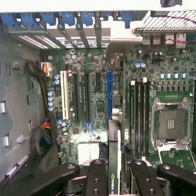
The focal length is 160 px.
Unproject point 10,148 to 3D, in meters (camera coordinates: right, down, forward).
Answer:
(-0.103, 0.060, 0.194)

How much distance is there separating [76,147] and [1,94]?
0.175 meters

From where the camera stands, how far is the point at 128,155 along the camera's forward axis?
126 millimetres

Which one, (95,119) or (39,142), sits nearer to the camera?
(39,142)

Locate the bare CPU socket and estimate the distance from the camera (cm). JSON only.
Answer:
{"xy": [171, 122], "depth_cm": 29.9}

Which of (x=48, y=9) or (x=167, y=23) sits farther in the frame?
(x=167, y=23)

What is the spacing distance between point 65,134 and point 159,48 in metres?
0.236

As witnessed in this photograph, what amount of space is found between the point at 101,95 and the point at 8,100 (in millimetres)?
153

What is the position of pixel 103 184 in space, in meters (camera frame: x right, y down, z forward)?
(0.003, 0.044, 0.080)

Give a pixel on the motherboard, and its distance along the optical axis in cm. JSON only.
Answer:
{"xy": [96, 81], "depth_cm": 28.9}

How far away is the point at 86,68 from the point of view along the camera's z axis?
294 mm

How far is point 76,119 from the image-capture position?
297 millimetres

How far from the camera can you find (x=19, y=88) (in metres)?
0.220

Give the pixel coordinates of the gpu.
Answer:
[114, 179]

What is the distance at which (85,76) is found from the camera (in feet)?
0.941

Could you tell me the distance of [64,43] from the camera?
0.249 metres

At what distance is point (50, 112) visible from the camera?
302mm

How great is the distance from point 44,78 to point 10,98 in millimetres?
97

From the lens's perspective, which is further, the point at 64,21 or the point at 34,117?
the point at 34,117

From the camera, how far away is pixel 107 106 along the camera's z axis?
0.299 meters
